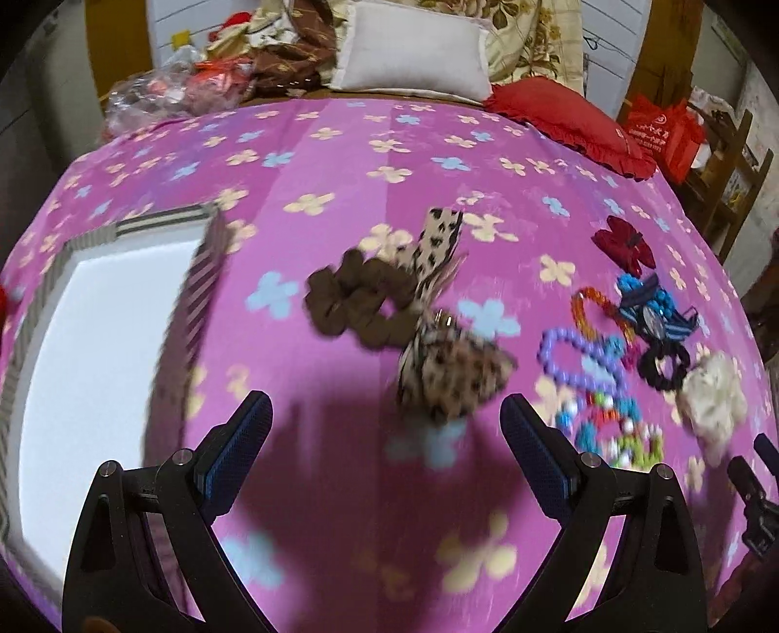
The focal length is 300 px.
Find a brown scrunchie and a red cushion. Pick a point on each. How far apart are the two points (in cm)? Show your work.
Brown scrunchie: pixel (347, 297), depth ≈ 16.8 cm
Red cushion: pixel (539, 102), depth ≈ 44.9 cm
Difference across the image ≈ 56.7 cm
Depth difference = 44.9 - 16.8 = 28.1 cm
Total distance = √(difference across the image² + depth difference²) = √(56.7² + 28.1²) = 63.3 cm
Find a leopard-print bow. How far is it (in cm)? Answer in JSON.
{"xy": [453, 370], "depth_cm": 14.0}
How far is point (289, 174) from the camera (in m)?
0.276
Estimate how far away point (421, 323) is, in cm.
16.1
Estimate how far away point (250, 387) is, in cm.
15.7
